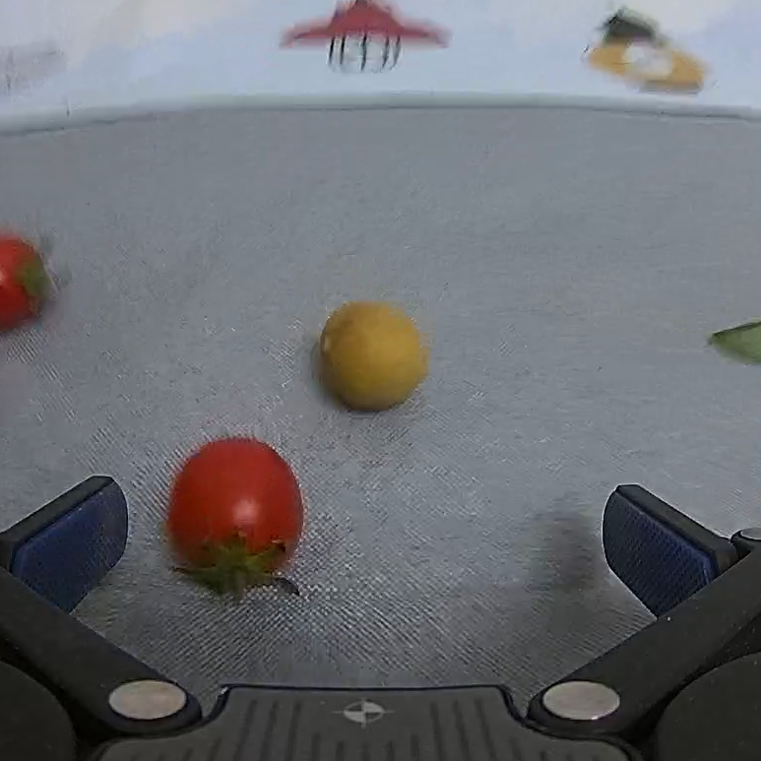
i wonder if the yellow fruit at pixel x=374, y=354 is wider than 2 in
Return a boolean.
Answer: False
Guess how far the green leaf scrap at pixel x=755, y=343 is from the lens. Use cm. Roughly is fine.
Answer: 20 cm.
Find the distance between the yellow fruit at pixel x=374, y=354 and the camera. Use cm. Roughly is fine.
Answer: 18 cm.
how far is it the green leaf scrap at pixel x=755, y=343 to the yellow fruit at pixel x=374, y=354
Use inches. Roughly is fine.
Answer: 5 in.
